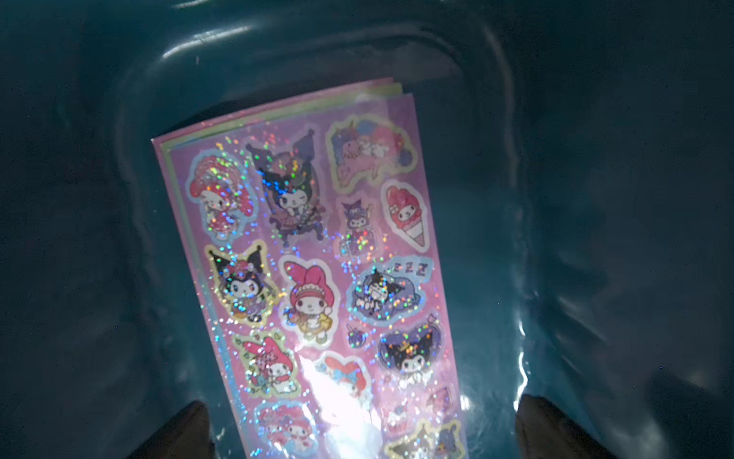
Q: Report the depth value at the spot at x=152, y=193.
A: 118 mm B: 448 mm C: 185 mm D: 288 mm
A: A
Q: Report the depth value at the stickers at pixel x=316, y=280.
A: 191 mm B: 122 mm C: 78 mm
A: B
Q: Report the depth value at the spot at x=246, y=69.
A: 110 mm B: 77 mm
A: A
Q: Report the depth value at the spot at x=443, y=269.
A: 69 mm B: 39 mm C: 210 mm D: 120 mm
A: D
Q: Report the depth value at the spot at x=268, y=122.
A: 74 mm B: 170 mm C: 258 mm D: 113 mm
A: D
